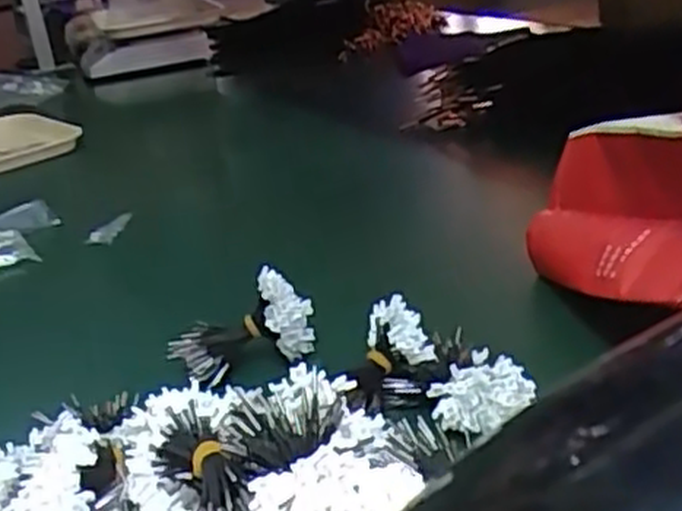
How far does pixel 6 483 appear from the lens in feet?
1.40

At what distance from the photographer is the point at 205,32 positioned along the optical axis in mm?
1610

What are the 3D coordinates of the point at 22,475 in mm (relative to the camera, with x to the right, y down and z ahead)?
(-156, 107, 425)

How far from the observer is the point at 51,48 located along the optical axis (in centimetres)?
190.7

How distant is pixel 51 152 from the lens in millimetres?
1205

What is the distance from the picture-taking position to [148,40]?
1.53 metres

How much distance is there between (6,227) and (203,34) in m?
0.84

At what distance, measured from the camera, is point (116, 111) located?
162.7 cm

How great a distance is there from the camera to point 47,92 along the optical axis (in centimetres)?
154.0

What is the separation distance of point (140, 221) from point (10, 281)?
0.13 metres

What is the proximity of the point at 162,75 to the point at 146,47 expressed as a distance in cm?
5.8

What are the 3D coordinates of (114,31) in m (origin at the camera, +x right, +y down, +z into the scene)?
(-0.399, -0.393, 1.525)

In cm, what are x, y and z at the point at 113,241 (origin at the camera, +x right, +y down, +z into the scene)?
(-22.6, -1.4, 85.8)

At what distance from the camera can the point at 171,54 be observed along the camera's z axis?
1558 mm

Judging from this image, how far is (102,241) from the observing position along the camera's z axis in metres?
0.86
